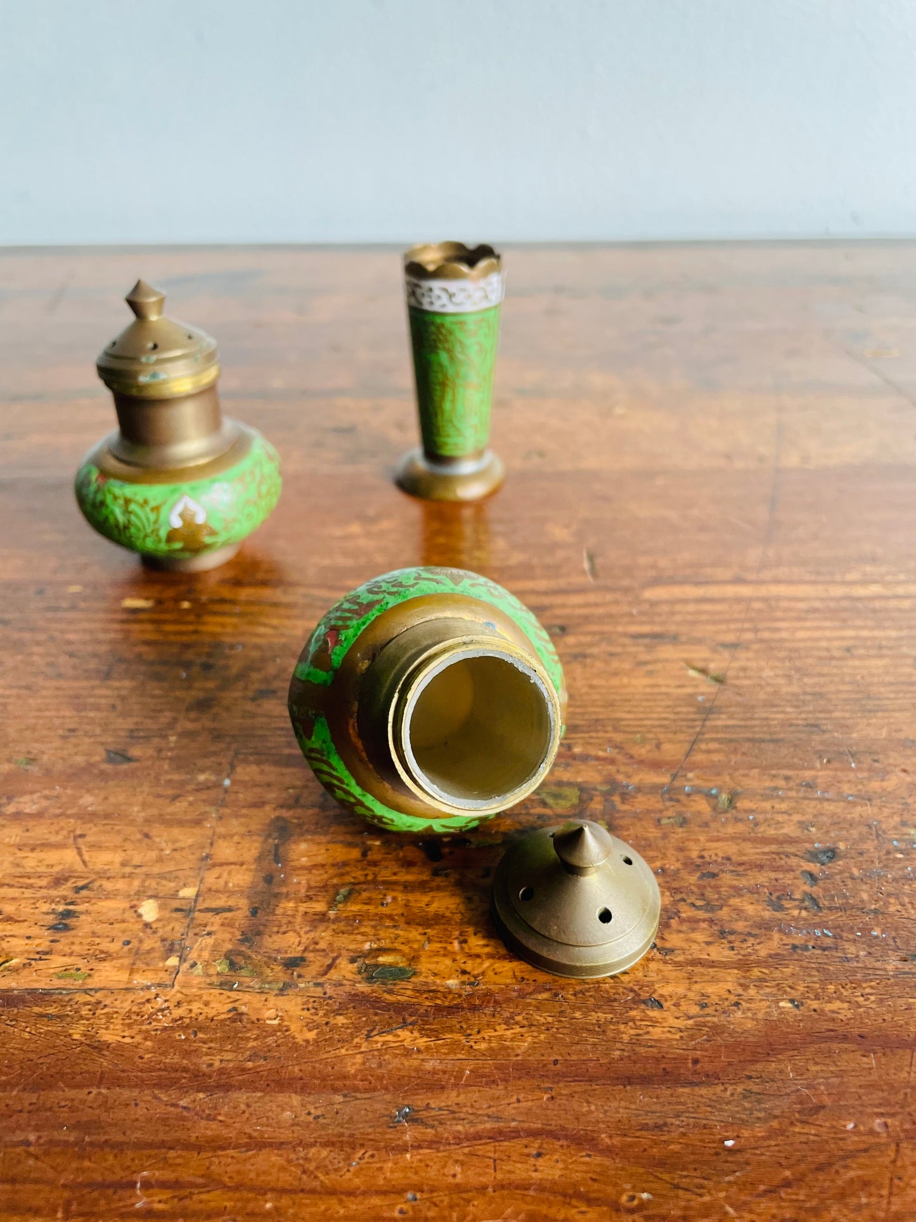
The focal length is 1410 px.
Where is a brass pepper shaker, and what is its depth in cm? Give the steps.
Location: (174, 449)
Edges: (139, 280), (198, 571)
Size in the image = √((198 − 139)² + (571 − 280)²) = 297 px
Actual size ≈ 6.2 cm
Distance from the camera = focal length × actual size ÷ size in the image = 1410 × 6.2 ÷ 297 = 29.4 cm
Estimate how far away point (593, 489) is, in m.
0.343
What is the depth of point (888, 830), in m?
0.246
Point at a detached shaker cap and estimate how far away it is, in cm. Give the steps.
Location: (575, 901)
Edges: (496, 871), (656, 930)
Size in the image = √((656 − 496)² + (930 − 871)²) = 171 px
Actual size ≈ 2.7 cm
Distance from the camera = focal length × actual size ÷ size in the image = 1410 × 2.7 ÷ 171 = 22.3 cm
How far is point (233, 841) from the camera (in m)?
0.245
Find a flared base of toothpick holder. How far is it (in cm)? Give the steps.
Location: (449, 477)
Edges: (395, 477), (502, 477)
Size in the image = 502 − 395 = 107 px
Actual size ≈ 2.6 cm
Distance from the camera = focal length × actual size ÷ size in the image = 1410 × 2.6 ÷ 107 = 34.3 cm
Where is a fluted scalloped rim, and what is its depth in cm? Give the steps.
Location: (451, 260)
Edges: (404, 260), (501, 262)
Size in the image = √((501 − 404)² + (262 − 260)²) = 97 px
Actual size ≈ 2.2 cm
Distance from the camera = focal length × actual size ÷ size in the image = 1410 × 2.2 ÷ 97 = 32.0 cm
